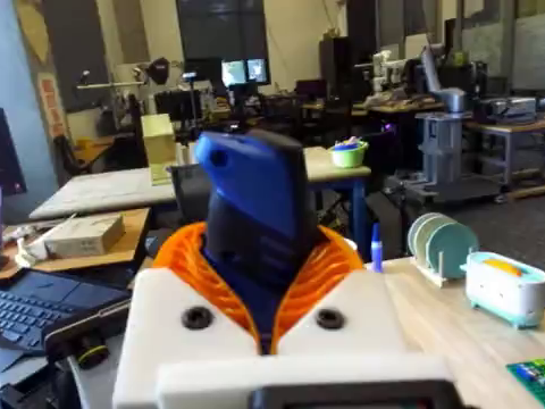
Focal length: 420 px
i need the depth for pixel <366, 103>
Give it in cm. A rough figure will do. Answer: It's roughly 429 cm from the lens.
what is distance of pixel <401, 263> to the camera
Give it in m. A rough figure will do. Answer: It's about 1.00 m away.
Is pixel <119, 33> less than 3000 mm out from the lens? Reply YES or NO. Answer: NO
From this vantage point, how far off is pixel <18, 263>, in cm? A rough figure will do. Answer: I'd estimate 143 cm.
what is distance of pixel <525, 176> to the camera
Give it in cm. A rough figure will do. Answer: The camera is 366 cm from pixel <525, 176>.
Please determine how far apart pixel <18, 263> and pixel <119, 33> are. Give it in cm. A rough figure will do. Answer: 447 cm or so.
